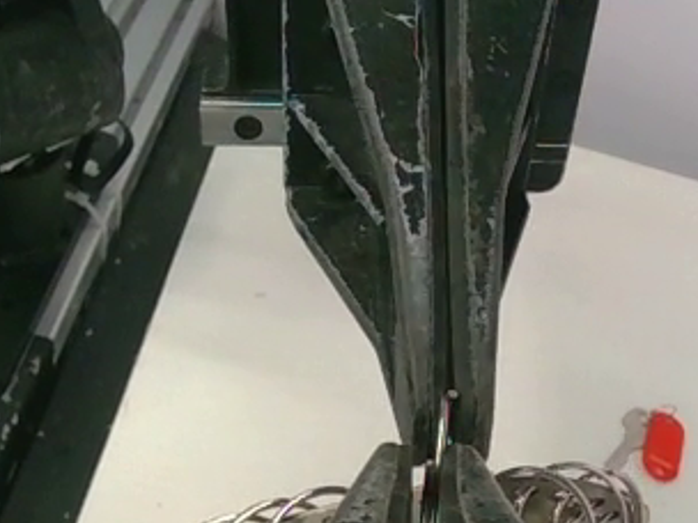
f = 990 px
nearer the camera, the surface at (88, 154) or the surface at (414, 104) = the surface at (414, 104)
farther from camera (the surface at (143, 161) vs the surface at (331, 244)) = the surface at (143, 161)
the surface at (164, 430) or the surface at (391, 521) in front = the surface at (391, 521)
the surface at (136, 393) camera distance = 19 inches
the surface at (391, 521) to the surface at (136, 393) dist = 15 inches
